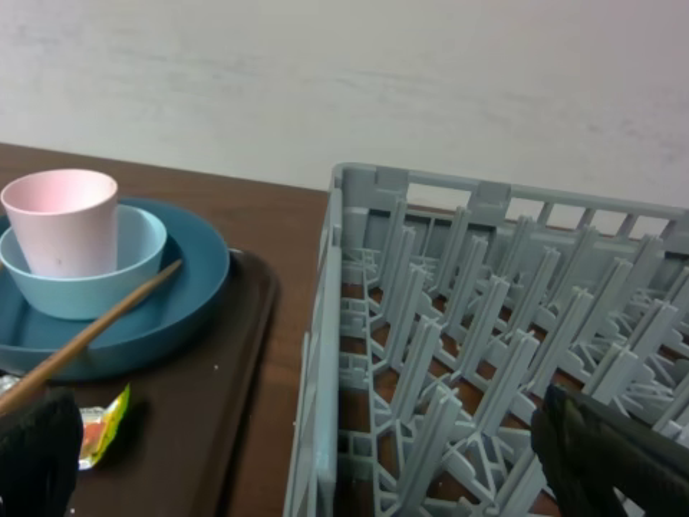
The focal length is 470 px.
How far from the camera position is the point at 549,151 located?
57.9 cm

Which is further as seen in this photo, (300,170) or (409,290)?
(300,170)

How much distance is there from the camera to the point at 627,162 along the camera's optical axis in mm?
584

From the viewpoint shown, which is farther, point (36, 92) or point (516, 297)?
point (36, 92)

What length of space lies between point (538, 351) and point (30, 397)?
12.49 inches

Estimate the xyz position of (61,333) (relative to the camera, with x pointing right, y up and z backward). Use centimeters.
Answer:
(-20.2, -5.4, -31.2)

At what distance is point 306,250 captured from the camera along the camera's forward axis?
0.48 meters

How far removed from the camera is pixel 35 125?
0.58 m

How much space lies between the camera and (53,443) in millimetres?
79

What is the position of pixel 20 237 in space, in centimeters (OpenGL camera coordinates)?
(-21.6, 1.4, -28.9)

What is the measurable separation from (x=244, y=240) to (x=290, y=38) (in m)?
0.24

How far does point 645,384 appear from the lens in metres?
0.36

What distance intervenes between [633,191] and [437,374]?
0.42m

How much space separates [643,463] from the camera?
0.237 ft

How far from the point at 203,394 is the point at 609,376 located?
0.24 meters

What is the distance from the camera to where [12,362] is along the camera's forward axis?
0.25 m

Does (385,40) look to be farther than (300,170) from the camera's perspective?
No

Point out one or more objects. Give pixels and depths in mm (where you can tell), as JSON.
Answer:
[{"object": "light-blue saucer", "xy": [132, 266]}, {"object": "dark-blue plate", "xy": [190, 300]}, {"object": "pink cup", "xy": [61, 216], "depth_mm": 281}, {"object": "dishwasher rack", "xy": [534, 345], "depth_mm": 255}]
